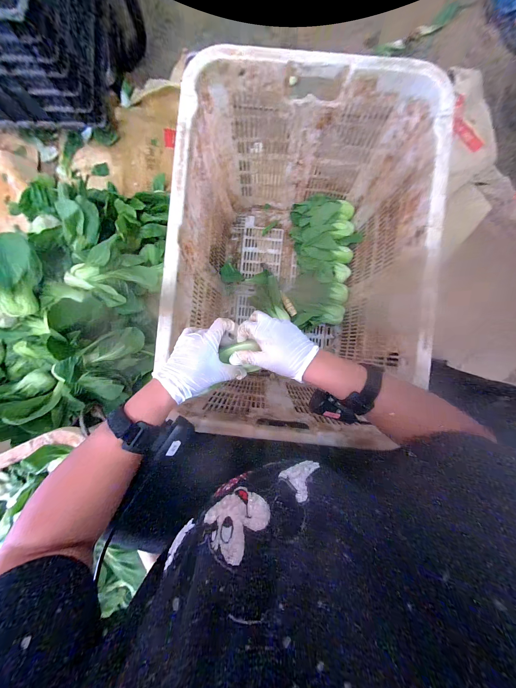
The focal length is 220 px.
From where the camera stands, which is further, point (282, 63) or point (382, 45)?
point (382, 45)

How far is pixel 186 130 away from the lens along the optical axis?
15.34 inches

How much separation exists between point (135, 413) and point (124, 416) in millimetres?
11

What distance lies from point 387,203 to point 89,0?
35.06 inches

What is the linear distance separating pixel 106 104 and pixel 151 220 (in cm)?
44.8

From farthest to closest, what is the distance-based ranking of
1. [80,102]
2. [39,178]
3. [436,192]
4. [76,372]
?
[39,178] → [80,102] → [76,372] → [436,192]

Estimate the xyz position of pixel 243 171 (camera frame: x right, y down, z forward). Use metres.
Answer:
(-0.041, -0.489, 0.632)

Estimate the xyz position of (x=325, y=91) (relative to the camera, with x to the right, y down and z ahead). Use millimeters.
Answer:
(130, -488, 432)

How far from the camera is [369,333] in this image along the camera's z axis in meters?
0.56

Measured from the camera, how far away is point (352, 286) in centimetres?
68.1

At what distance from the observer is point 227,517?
0.740ft

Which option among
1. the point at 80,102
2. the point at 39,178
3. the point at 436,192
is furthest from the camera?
the point at 39,178

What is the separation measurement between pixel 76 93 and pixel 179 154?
1.561ft

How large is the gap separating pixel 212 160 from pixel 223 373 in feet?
1.66

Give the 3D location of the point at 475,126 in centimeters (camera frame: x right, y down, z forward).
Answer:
(50.5, -50.4, 51.8)

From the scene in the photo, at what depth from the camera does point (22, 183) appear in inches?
28.27

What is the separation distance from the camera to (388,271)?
1.675 ft

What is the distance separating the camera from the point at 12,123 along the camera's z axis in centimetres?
64.6

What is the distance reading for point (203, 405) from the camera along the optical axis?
463 millimetres

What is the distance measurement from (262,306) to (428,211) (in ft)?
1.42

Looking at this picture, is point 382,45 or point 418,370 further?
point 382,45

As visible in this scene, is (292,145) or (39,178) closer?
(292,145)

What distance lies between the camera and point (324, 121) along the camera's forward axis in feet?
1.58
